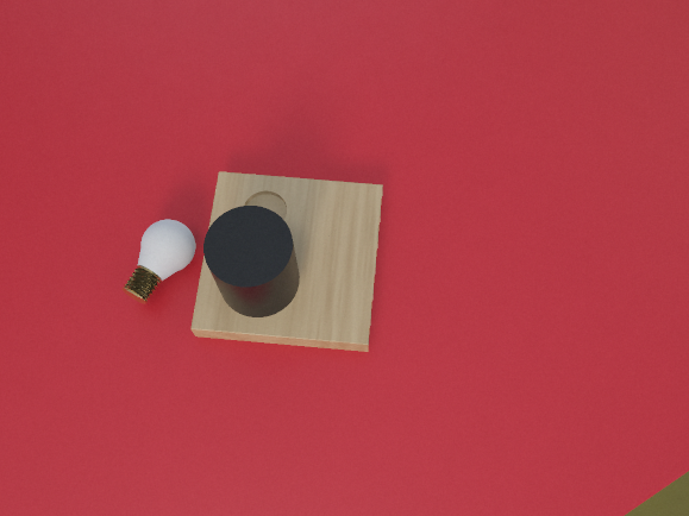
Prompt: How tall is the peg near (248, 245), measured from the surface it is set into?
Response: 0.05 m

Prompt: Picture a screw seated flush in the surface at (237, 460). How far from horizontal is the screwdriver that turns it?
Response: 90 degrees

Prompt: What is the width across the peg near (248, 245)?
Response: 0.05 m

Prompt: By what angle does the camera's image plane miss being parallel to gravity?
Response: 67 degrees

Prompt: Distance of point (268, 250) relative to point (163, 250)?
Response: 0.08 m

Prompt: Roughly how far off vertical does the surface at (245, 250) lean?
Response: 90 degrees

